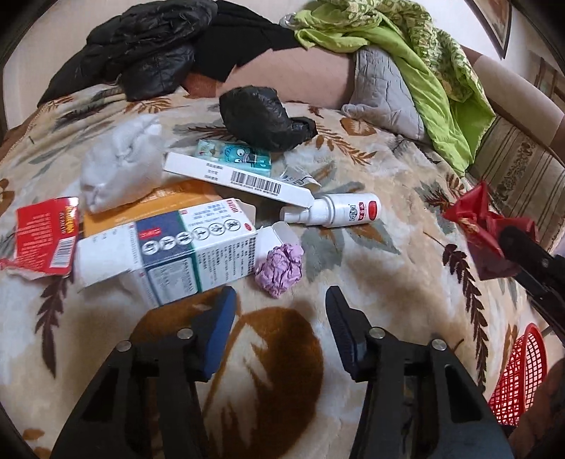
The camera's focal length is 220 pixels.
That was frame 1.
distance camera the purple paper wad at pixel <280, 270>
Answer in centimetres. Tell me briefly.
About 12.7 cm from the camera.
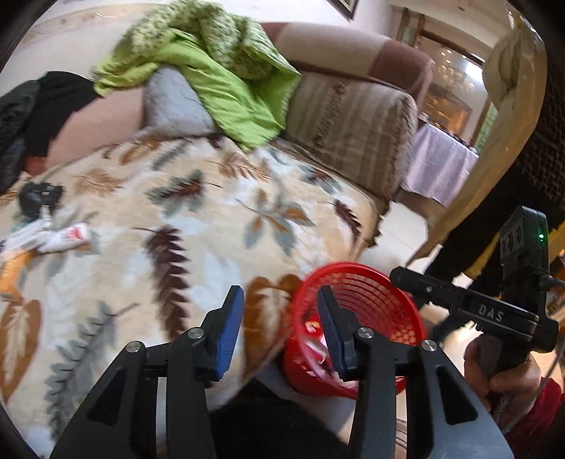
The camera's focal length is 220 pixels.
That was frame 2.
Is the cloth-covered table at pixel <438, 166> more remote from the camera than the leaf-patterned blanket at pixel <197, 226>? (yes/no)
yes
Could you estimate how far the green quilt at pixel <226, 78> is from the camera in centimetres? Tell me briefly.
Looks like 56.7 cm.
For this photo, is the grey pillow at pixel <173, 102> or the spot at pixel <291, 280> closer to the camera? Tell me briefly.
The spot at pixel <291, 280> is the nearer one.
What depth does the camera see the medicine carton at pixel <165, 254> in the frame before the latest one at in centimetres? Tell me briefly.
About 9.9 cm.
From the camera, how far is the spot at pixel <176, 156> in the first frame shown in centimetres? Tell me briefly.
It's roughly 12.9 cm from the lens.
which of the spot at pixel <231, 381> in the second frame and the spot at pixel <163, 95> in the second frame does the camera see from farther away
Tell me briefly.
That's the spot at pixel <163, 95> in the second frame.
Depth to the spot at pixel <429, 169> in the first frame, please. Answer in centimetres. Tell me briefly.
The depth is 39.8 cm.
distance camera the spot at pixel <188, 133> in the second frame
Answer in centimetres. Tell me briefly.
That's 57.7 cm.
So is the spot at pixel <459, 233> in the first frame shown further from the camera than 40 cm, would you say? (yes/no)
no
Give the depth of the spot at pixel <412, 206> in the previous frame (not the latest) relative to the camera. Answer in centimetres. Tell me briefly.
Approximately 25.7 cm.
